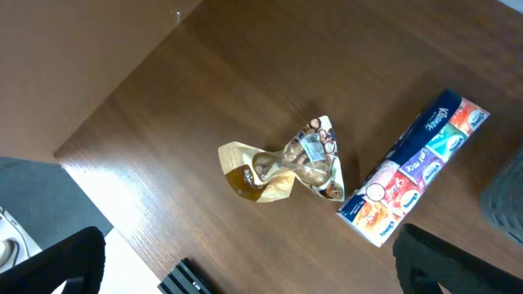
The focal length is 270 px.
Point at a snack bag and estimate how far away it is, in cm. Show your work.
Pixel: (260, 171)
Endpoints: (232, 187), (337, 157)
Span in the image = √((337 − 232)² + (187 − 157)²) = 109 px
Physical span ≈ 17.9 cm
Distance from the camera = focal length × physical span ÷ span in the image = 270 × 17.9 ÷ 109 = 44.3 cm
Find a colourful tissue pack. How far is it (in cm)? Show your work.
Pixel: (380, 203)
Endpoints: (357, 231), (466, 100)
Span in the image = √((466 − 357)² + (231 − 100)²) = 170 px
Physical span ≈ 26.4 cm
Distance from the camera = focal length × physical span ÷ span in the image = 270 × 26.4 ÷ 170 = 41.9 cm
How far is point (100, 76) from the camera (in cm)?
51.3
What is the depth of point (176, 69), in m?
0.55
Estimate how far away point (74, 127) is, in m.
0.55
